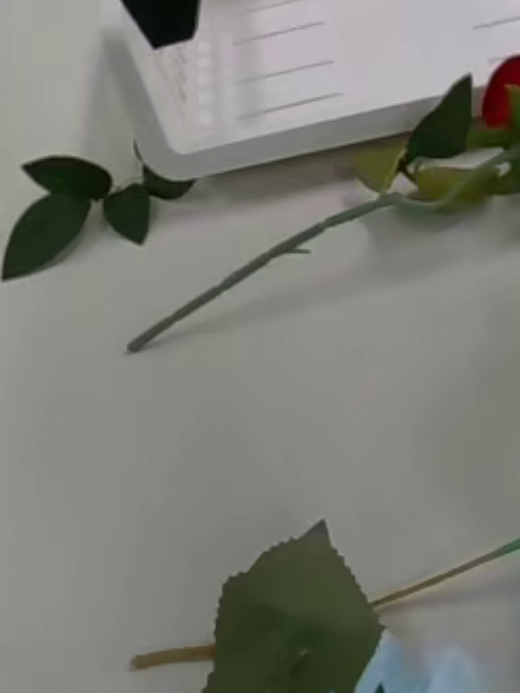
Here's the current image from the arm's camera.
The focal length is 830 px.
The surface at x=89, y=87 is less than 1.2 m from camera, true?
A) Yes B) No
A)
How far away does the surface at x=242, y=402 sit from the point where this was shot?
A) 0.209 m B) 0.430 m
B)
